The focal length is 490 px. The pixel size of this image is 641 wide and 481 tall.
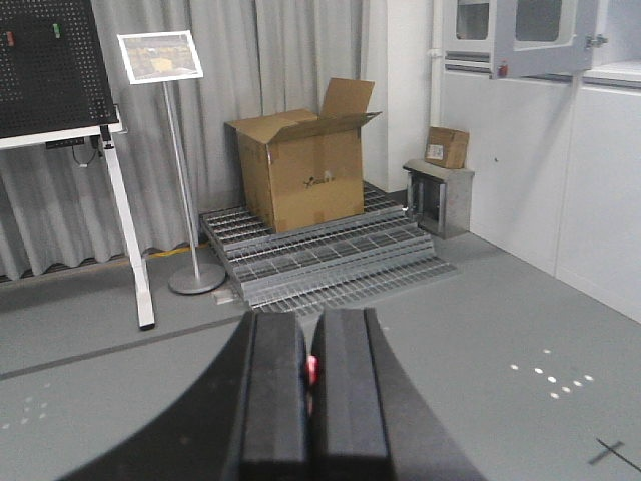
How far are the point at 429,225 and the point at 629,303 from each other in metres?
1.043

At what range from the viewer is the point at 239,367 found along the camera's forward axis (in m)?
0.093

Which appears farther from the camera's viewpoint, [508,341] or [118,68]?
[118,68]

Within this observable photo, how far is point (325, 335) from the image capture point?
100mm

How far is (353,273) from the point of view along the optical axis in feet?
7.312

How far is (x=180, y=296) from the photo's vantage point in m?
2.249

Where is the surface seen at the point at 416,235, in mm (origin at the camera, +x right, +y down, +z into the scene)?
(523, 90, 2415)

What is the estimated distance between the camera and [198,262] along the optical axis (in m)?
2.534

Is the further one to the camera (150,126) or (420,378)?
(150,126)

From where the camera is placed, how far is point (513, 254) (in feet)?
7.968

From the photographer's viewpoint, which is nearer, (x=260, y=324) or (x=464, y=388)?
(x=260, y=324)

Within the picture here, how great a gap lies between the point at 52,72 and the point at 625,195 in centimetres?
205.8

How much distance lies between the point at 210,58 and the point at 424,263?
4.845ft

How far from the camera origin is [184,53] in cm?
199.6

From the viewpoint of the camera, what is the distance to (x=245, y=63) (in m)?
2.614

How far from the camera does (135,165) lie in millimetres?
2506

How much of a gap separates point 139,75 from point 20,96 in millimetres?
422

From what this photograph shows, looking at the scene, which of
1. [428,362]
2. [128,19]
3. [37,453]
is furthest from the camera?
[128,19]

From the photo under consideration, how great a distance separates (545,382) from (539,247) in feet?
2.695

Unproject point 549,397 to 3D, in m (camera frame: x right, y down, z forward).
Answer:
(0.748, 0.560, 1.551)

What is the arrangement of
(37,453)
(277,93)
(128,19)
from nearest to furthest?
(37,453), (128,19), (277,93)

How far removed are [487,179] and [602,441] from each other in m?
1.385

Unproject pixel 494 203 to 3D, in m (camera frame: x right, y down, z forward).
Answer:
(0.929, -0.068, 2.488)
